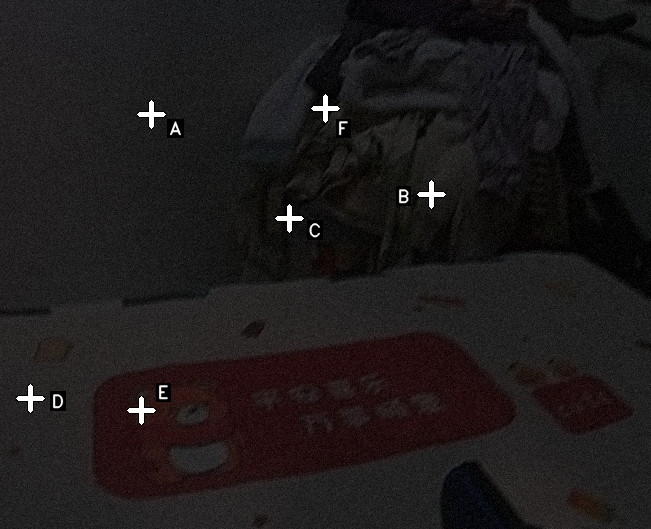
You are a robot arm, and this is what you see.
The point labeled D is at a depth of 0.49 m.
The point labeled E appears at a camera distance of 0.49 m.
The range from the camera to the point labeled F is 1.21 m.
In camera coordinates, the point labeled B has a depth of 1.02 m.
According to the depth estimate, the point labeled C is 1.26 m from the camera.
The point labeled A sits 1.23 m from the camera.
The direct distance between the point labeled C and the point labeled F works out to 0.25 m.
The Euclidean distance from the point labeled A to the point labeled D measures 0.89 m.
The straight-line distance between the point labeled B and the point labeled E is 0.68 m.
